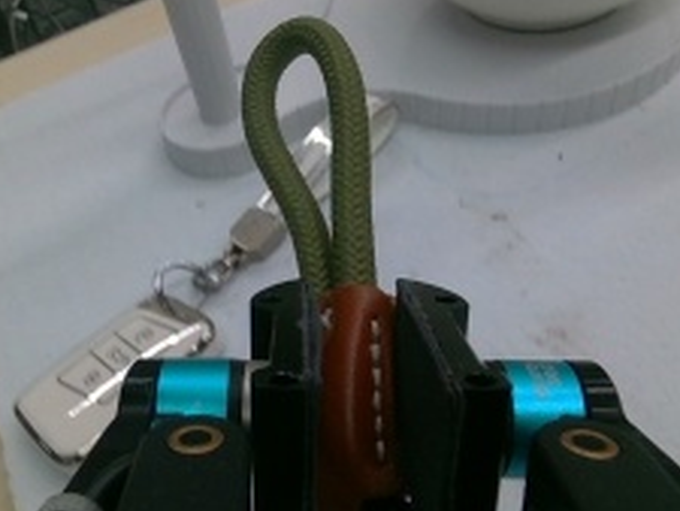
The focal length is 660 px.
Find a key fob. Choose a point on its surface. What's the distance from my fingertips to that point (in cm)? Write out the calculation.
Where the fingertips would meet: at (346, 349), depth ≈ 11.4 cm
Key fob: at (64, 406), depth ≈ 21.1 cm
Forward = object depth - fingertip depth = 21.1 - 11.4 = 9.7 cm
Right of the fingertips ≈ -8.2 cm
Down from the fingertips ≈ 2.5 cm
Total distance = √(forward² + right² + down²) = √(9.7² + (-8.2)² + 2.5²) = 12.9 cm
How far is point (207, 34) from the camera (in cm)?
25.3
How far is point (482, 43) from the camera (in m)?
0.29
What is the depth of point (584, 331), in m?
0.21
